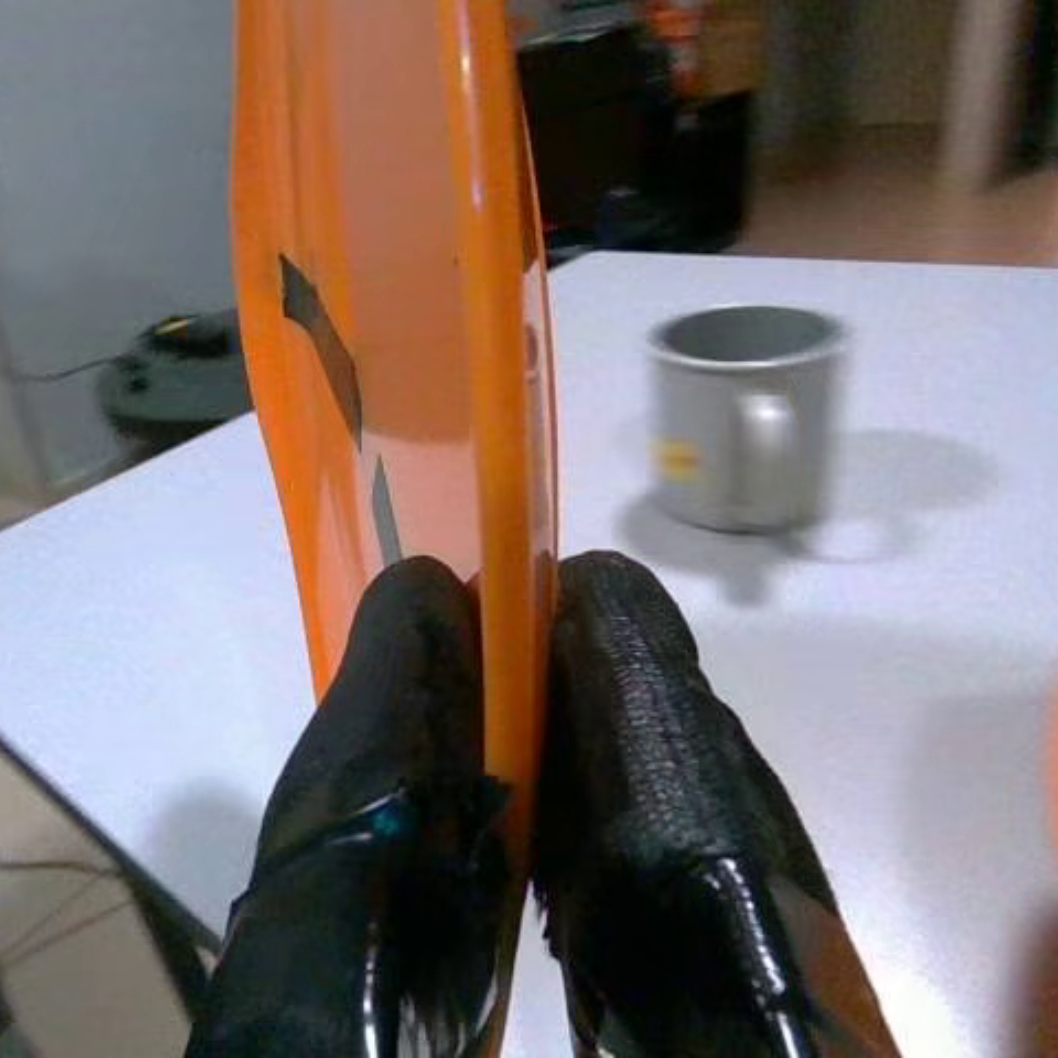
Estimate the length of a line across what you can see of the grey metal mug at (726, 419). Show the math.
Physical size ≈ 7.6 cm
Endpoints: (649, 419), (836, 419)
Size in the image = 836 - 649 = 187 px
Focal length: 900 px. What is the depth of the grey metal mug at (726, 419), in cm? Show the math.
Distance from the camera = focal length * physical size / size in the image = 900 * 7.6 / 187 = 36.6 cm
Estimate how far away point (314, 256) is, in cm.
15.4
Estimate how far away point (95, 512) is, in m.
0.522
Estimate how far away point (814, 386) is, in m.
0.356
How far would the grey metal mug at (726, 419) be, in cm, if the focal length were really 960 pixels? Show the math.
Distance from the camera = focal length * physical size / size in the image = 960 * 7.6 / 187 = 39.0 cm
